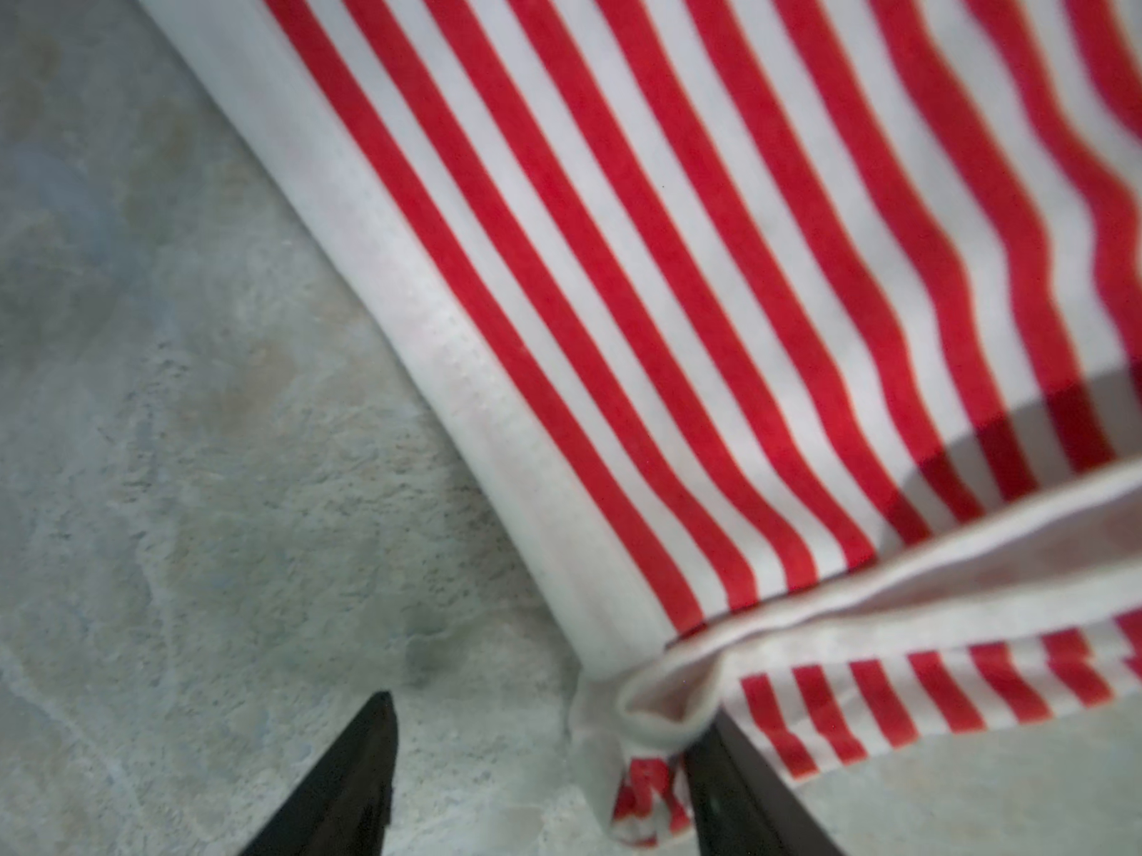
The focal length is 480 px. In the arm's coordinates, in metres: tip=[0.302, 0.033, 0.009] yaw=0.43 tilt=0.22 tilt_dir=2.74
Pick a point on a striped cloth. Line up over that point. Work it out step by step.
Striped cloth: at (785, 274)
Spot straight below the gripper: (530, 697)
Error right in the image ≈ 0.038 m
Error up in the image ≈ 0.077 m
Image right, in the arm's axes = (cos(yaw), sin(yaw)) = (cos(0.43), sin(0.43)) = (0.909, 0.417)
Image up, in the arm's axes = (-sin(yaw), cos(yaw)) = (-0.417, 0.909)
Move = error right × image right + error up × image up = 0.038 × (0.909, 0.417) + 0.077 × (-0.417, 0.909) = (0.002, 0.086) m
Target = tip + move = (0.302, 0.033) + (0.002, 0.086) = (0.304, 0.119) m
Length of the move = √(0.002² + 0.086²) = 0.086 m
Lined up to begin with (within 0.02 m)? 0.086 ≥ 0.02, so no
